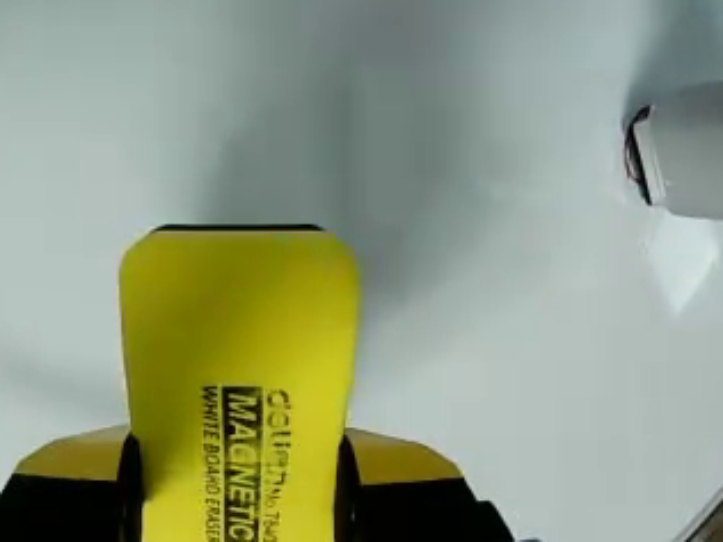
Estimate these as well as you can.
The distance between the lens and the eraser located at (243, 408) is 0.089 metres.
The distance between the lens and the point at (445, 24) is 0.169 metres.
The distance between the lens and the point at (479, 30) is 0.171 metres.
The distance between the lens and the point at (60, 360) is 0.164 metres.
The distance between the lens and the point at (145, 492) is 0.088 metres.
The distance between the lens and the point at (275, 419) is 0.091 metres.
